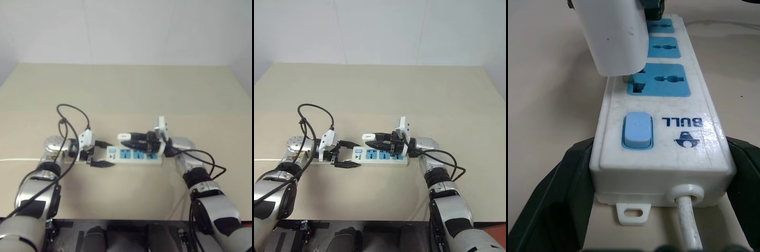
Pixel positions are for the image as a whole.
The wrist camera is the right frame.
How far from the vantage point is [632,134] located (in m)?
0.082

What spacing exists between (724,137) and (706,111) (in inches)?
0.65

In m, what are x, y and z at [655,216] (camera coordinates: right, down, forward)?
(0.010, 0.042, 0.096)

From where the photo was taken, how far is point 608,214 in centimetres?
9.7

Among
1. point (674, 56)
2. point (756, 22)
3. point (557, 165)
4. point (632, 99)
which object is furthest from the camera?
point (756, 22)

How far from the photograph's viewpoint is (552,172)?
70 mm

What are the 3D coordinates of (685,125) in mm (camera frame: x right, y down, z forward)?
(23, 0, 90)

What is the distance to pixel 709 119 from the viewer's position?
94mm

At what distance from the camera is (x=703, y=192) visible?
0.084 meters

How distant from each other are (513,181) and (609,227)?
0.058m

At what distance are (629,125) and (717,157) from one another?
37mm

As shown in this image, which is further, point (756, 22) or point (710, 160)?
point (756, 22)

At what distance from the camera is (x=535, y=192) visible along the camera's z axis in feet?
0.211

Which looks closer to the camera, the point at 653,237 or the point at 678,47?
the point at 653,237

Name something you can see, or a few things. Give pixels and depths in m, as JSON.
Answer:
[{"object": "power strip", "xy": [661, 141], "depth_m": 0.084}]

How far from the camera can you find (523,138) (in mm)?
130

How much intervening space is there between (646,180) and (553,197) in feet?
0.114

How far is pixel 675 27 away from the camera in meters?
0.170
